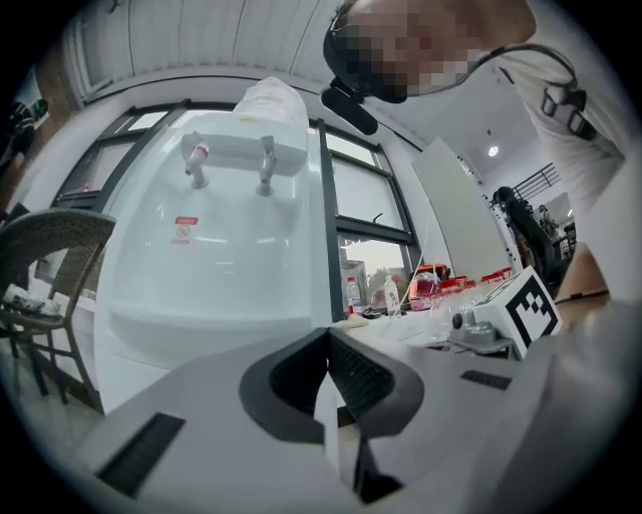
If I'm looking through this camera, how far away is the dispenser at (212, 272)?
About 0.16 meters
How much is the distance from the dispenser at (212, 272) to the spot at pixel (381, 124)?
About 2.42 meters
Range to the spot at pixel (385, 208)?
About 1.38 meters
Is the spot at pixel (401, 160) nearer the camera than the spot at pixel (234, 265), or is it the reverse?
The spot at pixel (234, 265)
